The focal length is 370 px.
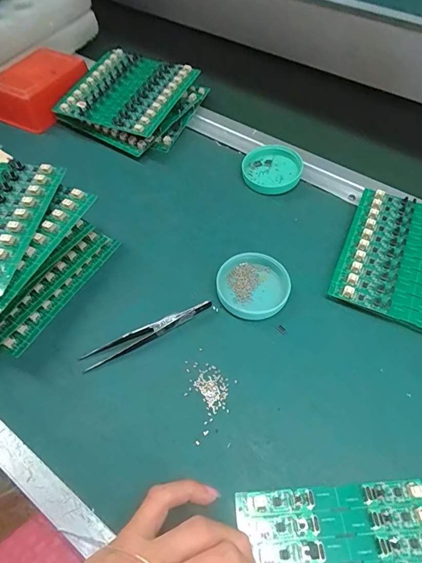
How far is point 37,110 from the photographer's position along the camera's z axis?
1.732 ft

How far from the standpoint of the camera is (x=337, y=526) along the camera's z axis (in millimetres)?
235

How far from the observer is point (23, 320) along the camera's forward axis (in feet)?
1.026

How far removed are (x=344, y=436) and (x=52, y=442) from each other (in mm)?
212

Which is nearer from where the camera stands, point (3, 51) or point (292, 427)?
point (292, 427)

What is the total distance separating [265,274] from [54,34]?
1.710 feet

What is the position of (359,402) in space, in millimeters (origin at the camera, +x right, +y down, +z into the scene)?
(115, 94, 283)

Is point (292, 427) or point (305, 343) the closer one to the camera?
point (292, 427)

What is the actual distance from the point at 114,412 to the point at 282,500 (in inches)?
5.25

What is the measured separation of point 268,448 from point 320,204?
26.1 centimetres

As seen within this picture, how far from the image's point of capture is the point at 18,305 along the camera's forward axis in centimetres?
31.0

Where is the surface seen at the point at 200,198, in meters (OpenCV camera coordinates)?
(-0.011, -0.091, 0.398)

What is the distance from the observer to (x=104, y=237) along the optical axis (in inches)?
14.34

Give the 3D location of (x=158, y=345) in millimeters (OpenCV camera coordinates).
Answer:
(-45, 54, 309)

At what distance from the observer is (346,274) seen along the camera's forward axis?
13.08 inches

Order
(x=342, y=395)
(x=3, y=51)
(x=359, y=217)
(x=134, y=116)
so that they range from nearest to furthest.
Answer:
(x=342, y=395)
(x=359, y=217)
(x=134, y=116)
(x=3, y=51)

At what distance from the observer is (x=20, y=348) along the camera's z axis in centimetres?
30.6

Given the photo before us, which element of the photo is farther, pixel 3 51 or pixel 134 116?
pixel 3 51

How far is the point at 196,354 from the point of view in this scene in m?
0.303

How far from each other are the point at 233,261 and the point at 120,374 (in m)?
0.142

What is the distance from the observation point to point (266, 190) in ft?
1.361

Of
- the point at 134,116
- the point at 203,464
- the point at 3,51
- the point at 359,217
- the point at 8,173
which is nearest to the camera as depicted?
the point at 203,464

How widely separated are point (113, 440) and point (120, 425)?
0.012m
